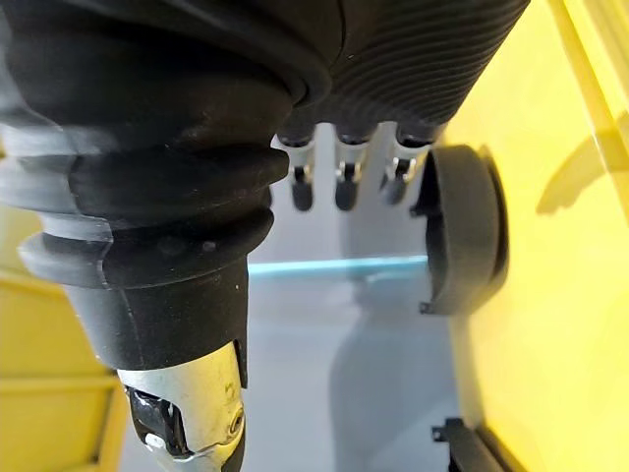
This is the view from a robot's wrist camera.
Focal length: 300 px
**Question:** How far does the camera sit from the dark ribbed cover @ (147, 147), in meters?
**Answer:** 0.048

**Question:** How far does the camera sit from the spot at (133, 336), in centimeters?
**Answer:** 6.9

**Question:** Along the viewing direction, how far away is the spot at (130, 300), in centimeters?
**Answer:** 6.3

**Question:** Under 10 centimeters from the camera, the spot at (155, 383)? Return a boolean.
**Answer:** true

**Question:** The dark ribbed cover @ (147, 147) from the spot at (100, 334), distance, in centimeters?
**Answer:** 4.7

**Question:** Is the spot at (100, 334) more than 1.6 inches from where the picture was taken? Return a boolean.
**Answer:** true

